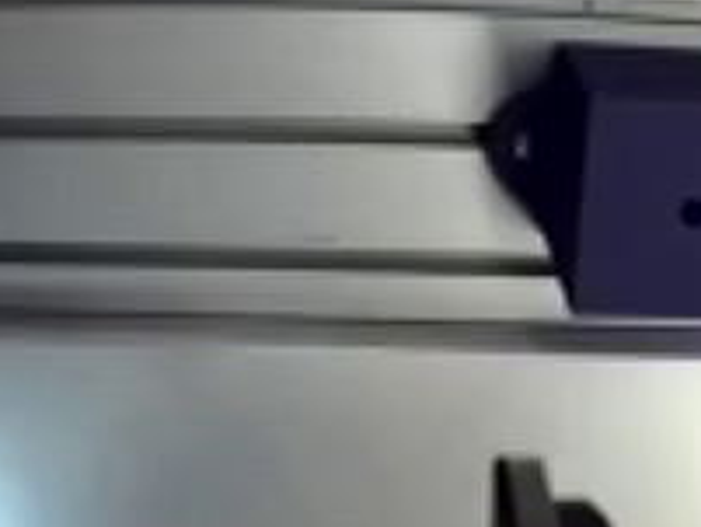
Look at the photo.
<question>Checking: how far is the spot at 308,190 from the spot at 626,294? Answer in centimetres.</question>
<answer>12.7 cm</answer>
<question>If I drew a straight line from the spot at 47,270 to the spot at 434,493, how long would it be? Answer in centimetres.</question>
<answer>17.6 cm</answer>
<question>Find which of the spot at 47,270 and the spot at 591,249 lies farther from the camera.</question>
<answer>the spot at 47,270</answer>
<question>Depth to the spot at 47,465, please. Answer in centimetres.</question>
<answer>52.6 cm</answer>
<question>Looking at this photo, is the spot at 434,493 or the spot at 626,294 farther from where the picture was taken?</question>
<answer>the spot at 434,493</answer>
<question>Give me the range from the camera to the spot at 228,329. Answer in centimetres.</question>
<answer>50.7 cm</answer>
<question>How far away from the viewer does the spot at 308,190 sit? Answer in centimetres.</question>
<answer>49.0 cm</answer>
